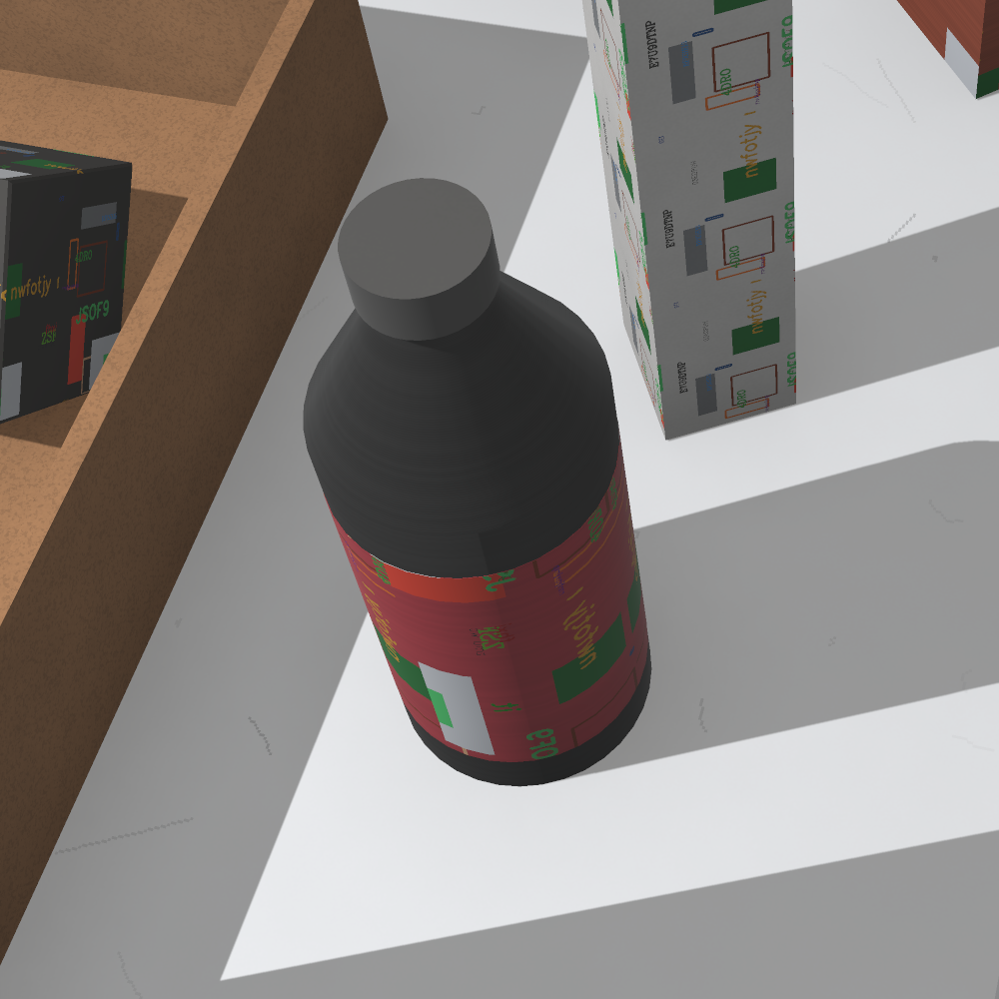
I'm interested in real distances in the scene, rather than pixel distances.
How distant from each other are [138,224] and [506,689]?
241mm

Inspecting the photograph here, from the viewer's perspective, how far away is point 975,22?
1.966 ft

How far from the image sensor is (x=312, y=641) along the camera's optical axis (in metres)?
0.549

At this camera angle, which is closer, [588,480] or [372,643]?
[588,480]

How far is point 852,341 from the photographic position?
1.902ft

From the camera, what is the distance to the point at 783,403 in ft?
1.863

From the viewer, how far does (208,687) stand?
546 mm

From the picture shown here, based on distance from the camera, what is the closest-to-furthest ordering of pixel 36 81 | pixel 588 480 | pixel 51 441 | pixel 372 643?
pixel 588 480 < pixel 372 643 < pixel 51 441 < pixel 36 81

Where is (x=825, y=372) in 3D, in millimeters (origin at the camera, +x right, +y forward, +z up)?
(94, 575, 37)

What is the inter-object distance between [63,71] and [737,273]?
0.274m

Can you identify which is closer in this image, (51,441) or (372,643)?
(372,643)

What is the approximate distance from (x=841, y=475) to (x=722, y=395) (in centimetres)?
4.0

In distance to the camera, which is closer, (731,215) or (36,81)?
(731,215)

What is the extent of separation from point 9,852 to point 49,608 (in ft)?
0.206

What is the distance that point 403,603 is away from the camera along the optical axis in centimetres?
44.6

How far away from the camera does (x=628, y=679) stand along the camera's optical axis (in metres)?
0.503

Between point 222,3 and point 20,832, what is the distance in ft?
0.866

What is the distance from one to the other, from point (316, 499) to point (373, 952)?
13.7 centimetres

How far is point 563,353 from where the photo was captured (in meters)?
0.415

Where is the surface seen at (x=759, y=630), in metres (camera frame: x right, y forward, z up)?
(0.069, 0.533, -0.035)

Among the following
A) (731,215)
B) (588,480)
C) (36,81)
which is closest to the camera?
(588,480)

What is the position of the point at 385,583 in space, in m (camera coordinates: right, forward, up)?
(-0.025, 0.443, -0.019)

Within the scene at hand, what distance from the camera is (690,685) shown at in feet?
1.730
